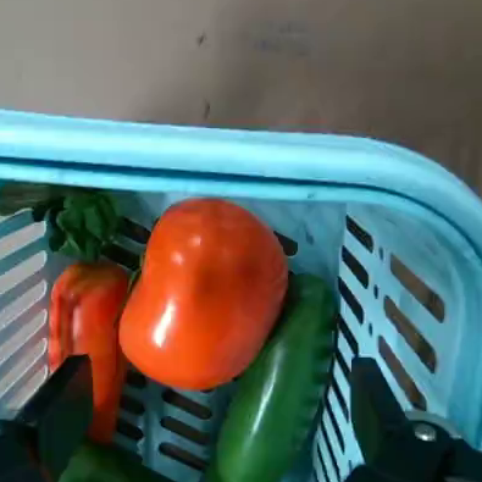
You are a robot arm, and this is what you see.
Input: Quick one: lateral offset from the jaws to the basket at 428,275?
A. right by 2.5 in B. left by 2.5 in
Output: A
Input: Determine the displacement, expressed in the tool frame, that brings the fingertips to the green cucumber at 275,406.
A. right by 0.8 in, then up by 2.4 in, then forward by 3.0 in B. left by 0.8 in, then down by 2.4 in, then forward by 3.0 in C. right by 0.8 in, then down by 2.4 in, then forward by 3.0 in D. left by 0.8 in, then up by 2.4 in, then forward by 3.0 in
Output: C
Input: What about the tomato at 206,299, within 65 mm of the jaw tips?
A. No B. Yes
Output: B
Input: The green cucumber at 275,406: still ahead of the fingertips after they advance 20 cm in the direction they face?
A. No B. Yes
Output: A
